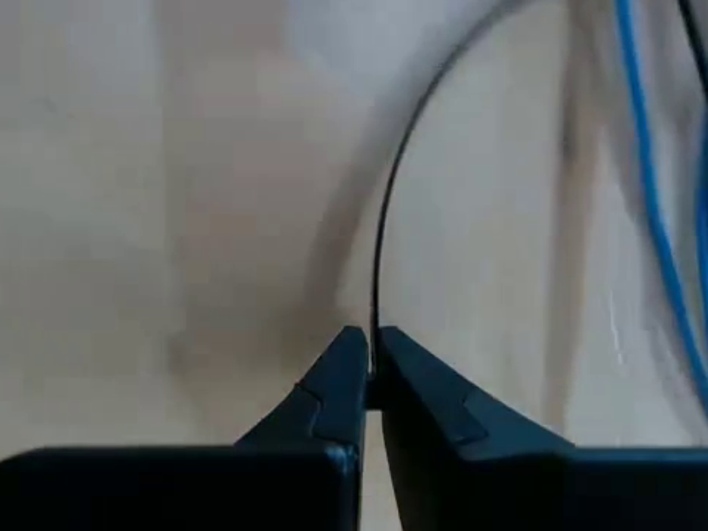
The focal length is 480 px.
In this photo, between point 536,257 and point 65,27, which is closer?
point 65,27

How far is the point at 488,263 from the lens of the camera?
0.11 meters

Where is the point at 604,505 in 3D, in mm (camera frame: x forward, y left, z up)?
(36, -18, -18)

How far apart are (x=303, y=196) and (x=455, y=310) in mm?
44

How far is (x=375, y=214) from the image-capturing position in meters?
0.10

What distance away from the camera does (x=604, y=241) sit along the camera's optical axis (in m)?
0.12

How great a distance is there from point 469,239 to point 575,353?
0.04 metres

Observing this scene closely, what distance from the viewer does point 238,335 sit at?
105 millimetres

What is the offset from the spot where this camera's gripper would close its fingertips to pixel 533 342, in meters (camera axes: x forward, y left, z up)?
(0.009, -0.039, 0.000)

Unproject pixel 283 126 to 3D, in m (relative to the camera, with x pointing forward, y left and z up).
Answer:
(0.098, 0.015, 0.029)

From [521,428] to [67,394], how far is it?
0.09 m

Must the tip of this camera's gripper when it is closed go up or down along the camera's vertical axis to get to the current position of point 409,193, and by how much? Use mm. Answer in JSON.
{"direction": "up", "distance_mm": 35}

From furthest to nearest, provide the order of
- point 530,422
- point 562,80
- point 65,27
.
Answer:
point 562,80, point 65,27, point 530,422

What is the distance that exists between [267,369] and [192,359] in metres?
0.02

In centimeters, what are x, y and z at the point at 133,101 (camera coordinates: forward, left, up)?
(9.2, 4.4, 3.3)

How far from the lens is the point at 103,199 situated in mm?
94

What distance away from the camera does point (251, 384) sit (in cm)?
10.8

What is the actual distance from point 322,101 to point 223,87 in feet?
0.07

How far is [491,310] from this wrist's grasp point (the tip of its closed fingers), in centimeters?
3.0

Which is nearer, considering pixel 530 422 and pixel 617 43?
pixel 530 422

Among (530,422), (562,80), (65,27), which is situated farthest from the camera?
(562,80)

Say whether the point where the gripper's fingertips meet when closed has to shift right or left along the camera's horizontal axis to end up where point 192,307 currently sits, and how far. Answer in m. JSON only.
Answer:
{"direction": "left", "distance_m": 0.039}

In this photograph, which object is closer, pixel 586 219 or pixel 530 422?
pixel 530 422

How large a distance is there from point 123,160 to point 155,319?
0.111 ft

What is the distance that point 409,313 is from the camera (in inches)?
4.39

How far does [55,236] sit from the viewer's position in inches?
3.70

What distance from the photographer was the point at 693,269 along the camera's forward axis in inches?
4.85
